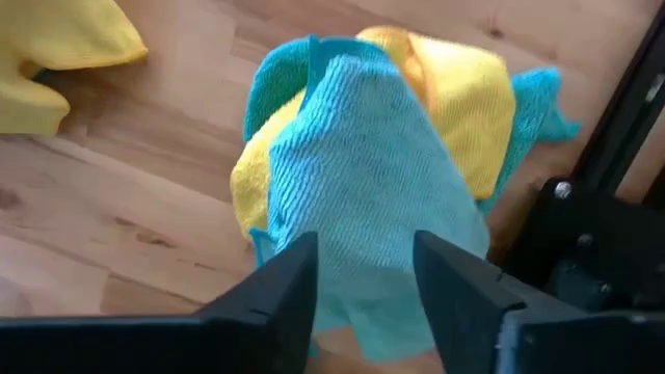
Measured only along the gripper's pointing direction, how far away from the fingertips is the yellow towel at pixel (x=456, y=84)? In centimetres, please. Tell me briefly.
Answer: That'd be 9.7 centimeters.
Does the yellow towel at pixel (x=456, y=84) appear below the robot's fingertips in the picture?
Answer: No.
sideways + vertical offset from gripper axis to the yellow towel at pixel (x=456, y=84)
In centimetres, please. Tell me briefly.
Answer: Move 5.4 centimeters right and 4.4 centimeters up.
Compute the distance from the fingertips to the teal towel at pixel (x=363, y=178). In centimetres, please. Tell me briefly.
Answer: Something like 4.9 centimeters.
